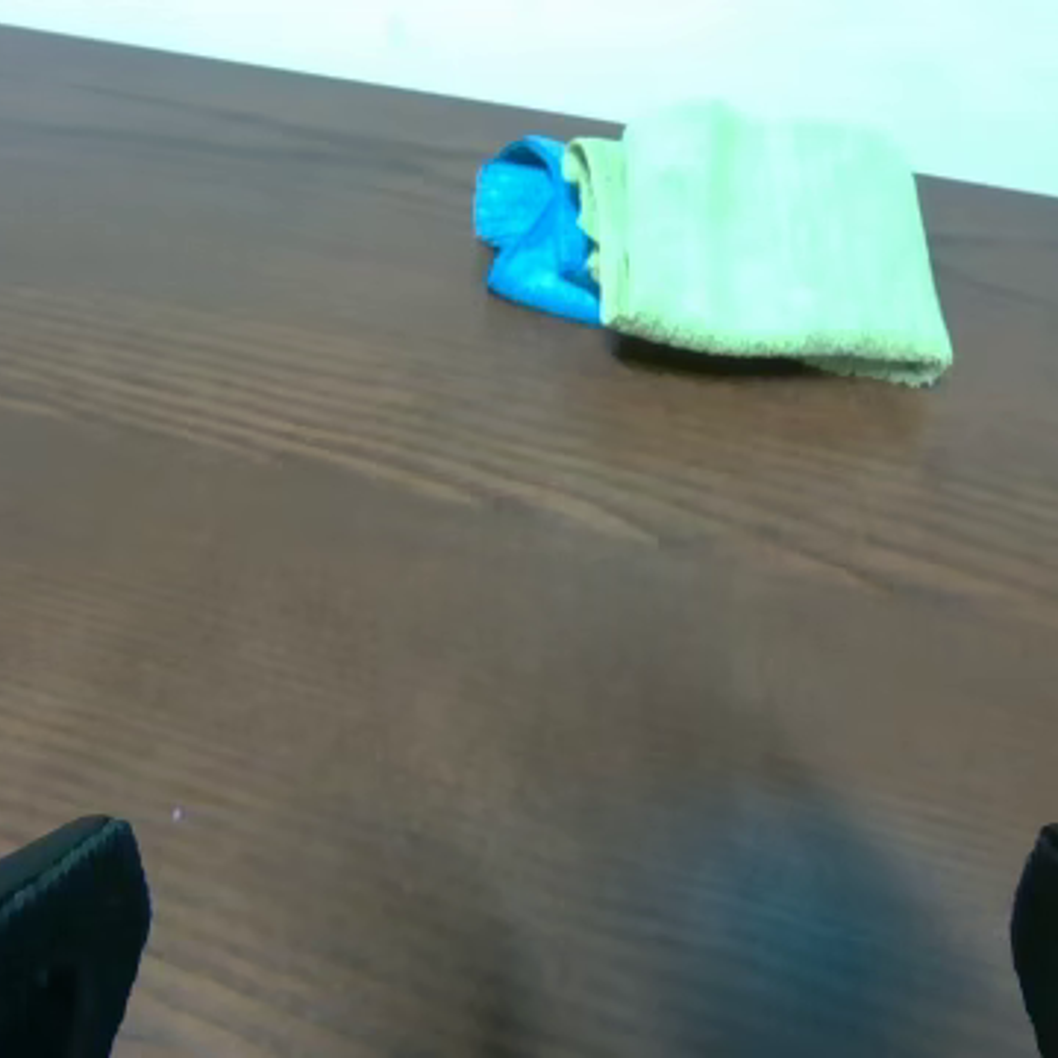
what depth is the blue cloth near (527,230) at -> 42.4 centimetres
I'm about to grab the green cloth near (750,218). How wide is it? -> 14.3 centimetres
Tell me the distance from the camera to the green cloth near (750,218). -> 38.1 centimetres
